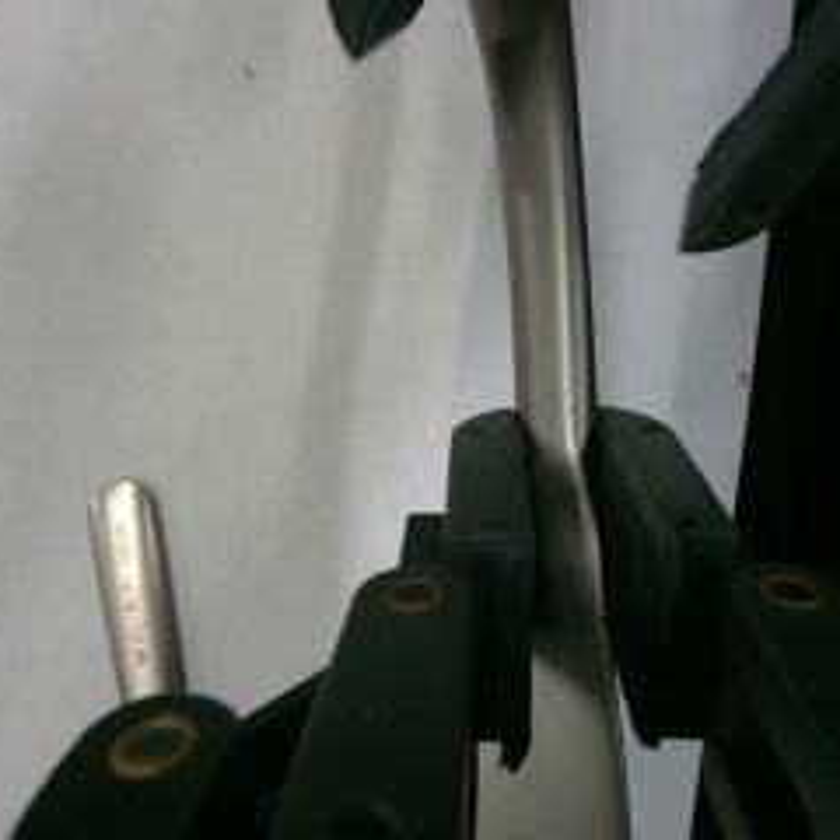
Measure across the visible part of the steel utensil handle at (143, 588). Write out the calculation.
Actual size ≈ 1.4 cm
Edges: (101, 596), (167, 585)
Apparent size = √((167 - 101)² + (596 - 585)²) = 67 px
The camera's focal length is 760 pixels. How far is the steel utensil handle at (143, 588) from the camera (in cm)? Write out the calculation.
Depth = focal length · actual size / apparent size = 760 · 1.4 / 67 = 15.9 cm
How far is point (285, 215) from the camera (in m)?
0.174
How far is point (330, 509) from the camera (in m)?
0.168
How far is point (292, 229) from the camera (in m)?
0.174
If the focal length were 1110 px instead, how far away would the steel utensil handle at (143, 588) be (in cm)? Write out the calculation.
Depth = focal length · actual size / apparent size = 1110 · 1.4 / 67 = 23.2 cm
